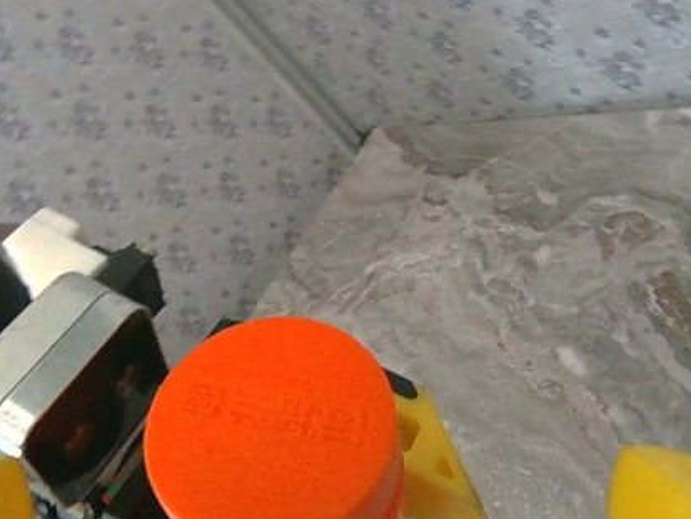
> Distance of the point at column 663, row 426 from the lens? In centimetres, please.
42.8 cm.
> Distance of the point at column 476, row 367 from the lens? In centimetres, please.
55.1 cm.
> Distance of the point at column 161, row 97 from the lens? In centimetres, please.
79.4 cm.
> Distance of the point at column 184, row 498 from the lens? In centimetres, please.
10.4 cm.
